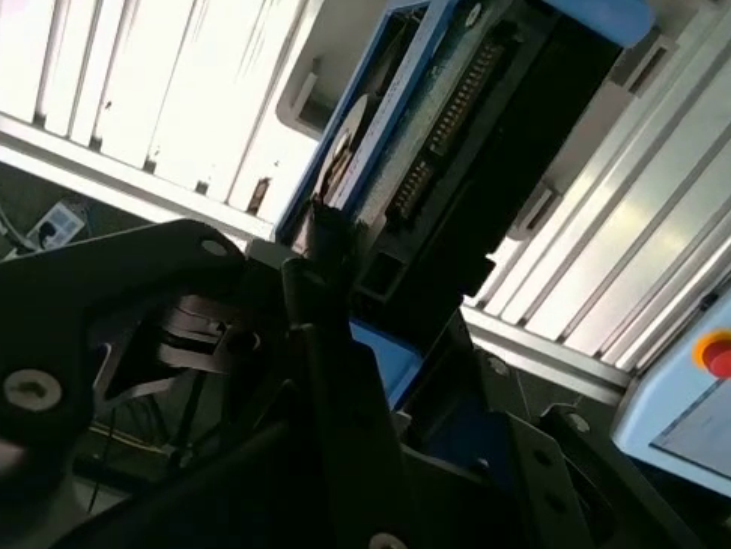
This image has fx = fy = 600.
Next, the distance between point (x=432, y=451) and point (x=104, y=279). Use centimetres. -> It comes to 7.0 cm.
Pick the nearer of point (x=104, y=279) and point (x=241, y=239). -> Point (x=104, y=279) is nearer.
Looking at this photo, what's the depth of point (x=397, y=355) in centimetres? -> I'd estimate 12.1 cm.
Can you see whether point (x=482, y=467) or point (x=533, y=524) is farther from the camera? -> I think point (x=482, y=467).
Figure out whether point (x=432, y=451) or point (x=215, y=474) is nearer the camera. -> Should be point (x=215, y=474).
